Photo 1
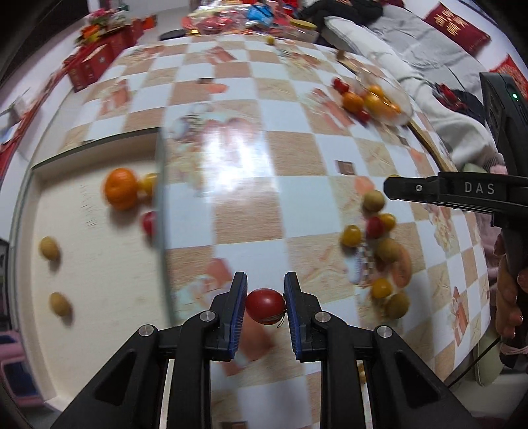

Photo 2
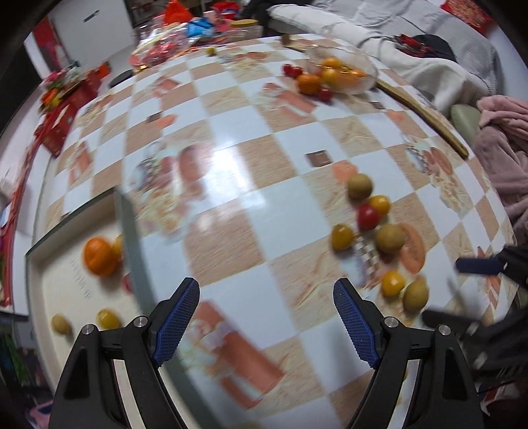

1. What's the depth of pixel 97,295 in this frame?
About 14.8 centimeters.
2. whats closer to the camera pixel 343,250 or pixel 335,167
Pixel 343,250.
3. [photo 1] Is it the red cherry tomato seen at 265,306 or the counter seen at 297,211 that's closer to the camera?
The red cherry tomato.
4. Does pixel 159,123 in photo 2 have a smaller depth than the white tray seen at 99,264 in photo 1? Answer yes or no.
No.
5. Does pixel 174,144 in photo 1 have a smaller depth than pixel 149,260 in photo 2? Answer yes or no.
No.
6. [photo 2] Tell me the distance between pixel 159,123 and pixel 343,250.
About 28.6 centimeters.
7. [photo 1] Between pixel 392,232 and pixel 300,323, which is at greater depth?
Pixel 392,232.
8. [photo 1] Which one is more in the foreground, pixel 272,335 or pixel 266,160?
Pixel 272,335.
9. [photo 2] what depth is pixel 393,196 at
About 19.0 centimeters.
